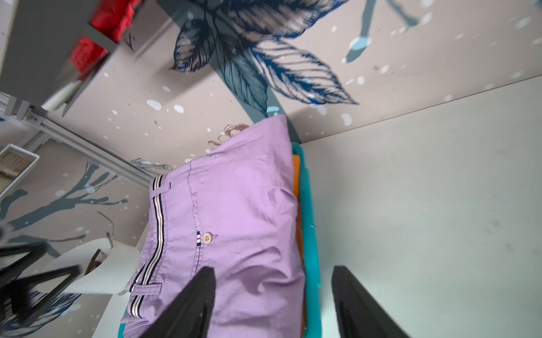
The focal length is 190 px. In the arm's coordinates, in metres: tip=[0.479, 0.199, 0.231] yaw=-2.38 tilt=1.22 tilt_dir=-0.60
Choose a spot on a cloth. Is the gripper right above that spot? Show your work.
Cloth: pixel (228, 196)
Where the gripper would land: (359, 315)
Offset right in the picture ≈ -0.123 m
Offset up in the picture ≈ 0.128 m
Picture right, in the arm's axes = (cos(yaw), sin(yaw)) = (cos(-2.38), sin(-2.38)) = (-0.724, -0.690)
Picture up, in the arm's axes = (-sin(yaw), cos(yaw)) = (0.690, -0.724)
Move = offset right × picture right + offset up × picture up = -0.123 × (-0.724, -0.690) + 0.128 × (0.690, -0.724) = (0.177, -0.008) m
Goal = tip + move = (0.479, 0.199) + (0.177, -0.008) = (0.656, 0.191) m
Length of the move = √(0.177² + (-0.008)²) = 0.177 m
Lined up (within 0.02 m)? 0.177 ≥ 0.02, so no
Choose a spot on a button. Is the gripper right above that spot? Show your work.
Button: pixel (207, 237)
Where the gripper would land: (359, 315)
Offset right in the picture ≈ -0.169 m
Offset up in the picture ≈ 0.085 m
Picture right, in the arm's axes = (cos(yaw), sin(yaw)) = (cos(-2.38), sin(-2.38)) = (-0.724, -0.690)
Picture up, in the arm's axes = (-sin(yaw), cos(yaw)) = (0.690, -0.724)
Move = offset right × picture right + offset up × picture up = -0.169 × (-0.724, -0.690) + 0.085 × (0.690, -0.724) = (0.181, 0.055) m
Goal = tip + move = (0.479, 0.199) + (0.181, 0.055) = (0.660, 0.254) m
Length of the move = √(0.181² + 0.055²) = 0.189 m
Lined up (within 0.02 m)? 0.189 ≥ 0.02, so no
